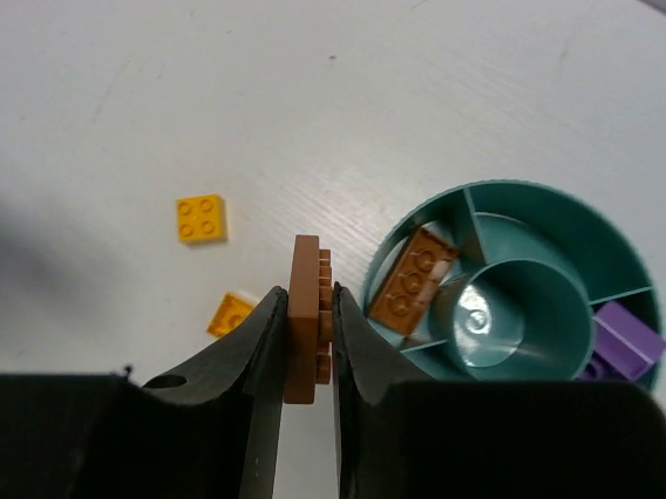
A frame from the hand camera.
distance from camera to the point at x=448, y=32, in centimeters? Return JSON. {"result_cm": 35.1}
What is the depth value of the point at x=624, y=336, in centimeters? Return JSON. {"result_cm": 21.8}
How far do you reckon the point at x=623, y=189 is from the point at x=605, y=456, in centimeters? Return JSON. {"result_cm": 35.3}
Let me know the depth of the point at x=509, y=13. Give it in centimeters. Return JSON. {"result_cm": 34.9}
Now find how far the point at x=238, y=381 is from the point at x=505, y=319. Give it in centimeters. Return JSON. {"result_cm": 25.2}
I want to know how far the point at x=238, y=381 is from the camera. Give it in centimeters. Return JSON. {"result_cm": 7.5}
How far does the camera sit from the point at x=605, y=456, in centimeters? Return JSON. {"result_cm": 3.1}
